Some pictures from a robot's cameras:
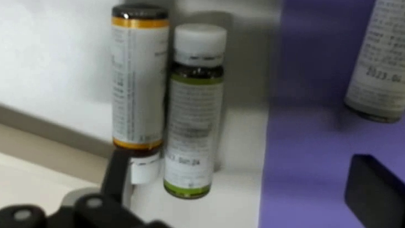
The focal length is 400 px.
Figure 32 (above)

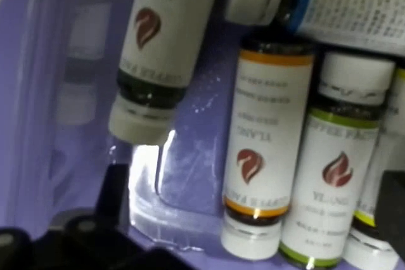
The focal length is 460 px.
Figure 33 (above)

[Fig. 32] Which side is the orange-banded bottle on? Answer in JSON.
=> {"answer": "left"}
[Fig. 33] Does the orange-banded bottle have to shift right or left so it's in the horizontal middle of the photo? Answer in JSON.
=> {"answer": "left"}
